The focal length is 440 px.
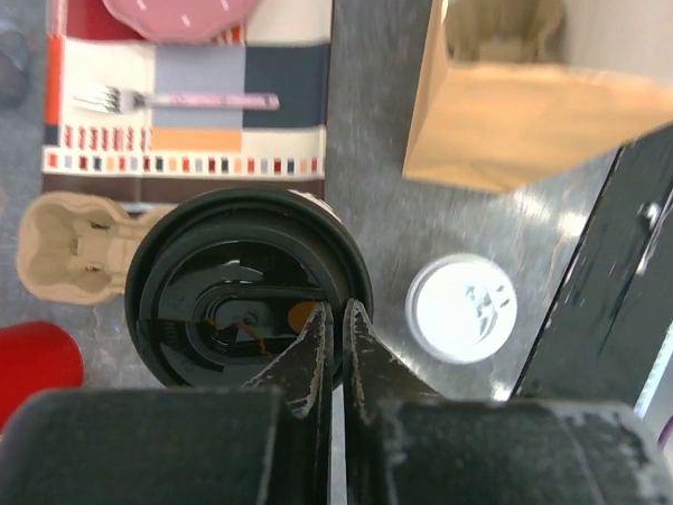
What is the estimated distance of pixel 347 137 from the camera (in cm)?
46.1

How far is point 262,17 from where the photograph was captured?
46.4cm

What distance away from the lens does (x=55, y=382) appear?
1.435 feet

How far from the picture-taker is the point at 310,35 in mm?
460

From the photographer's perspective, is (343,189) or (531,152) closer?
(531,152)

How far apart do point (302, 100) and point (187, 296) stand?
1.184 ft

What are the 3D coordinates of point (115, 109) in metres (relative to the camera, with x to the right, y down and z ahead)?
(-0.236, -0.153, 0.471)

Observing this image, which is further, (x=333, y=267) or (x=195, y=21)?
(x=195, y=21)

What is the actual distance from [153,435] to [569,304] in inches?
19.13

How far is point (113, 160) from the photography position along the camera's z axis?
0.473 m

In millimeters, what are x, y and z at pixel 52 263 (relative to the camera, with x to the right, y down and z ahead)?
(-286, 11, 442)

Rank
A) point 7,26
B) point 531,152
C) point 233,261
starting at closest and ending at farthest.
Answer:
1. point 233,261
2. point 531,152
3. point 7,26

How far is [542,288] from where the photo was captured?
17.63 inches

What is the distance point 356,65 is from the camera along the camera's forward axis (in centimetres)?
46.0

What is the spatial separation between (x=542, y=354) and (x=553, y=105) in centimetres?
30.9

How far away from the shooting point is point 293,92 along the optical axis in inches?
18.16

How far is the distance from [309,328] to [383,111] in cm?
38.6
